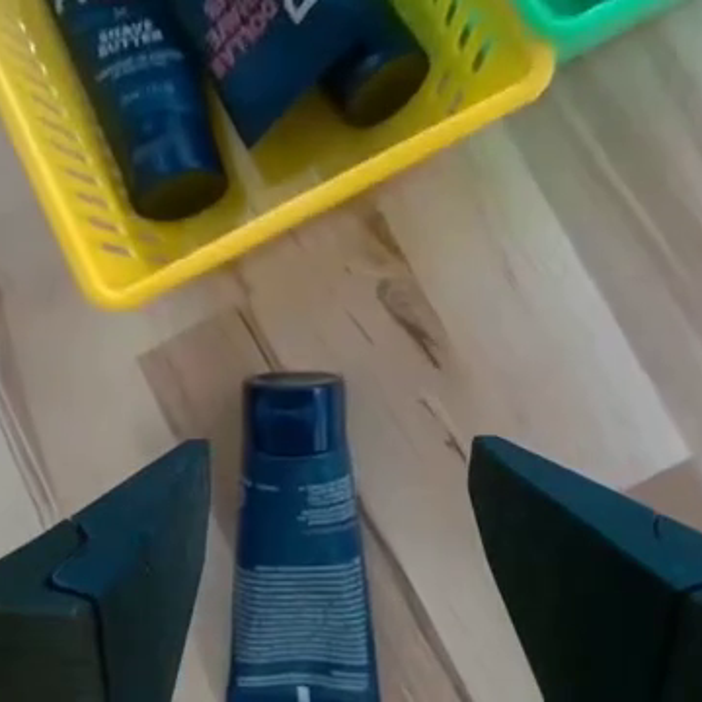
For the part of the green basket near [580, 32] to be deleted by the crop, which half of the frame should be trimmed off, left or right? right
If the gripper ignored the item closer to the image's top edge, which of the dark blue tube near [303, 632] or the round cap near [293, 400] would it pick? the dark blue tube
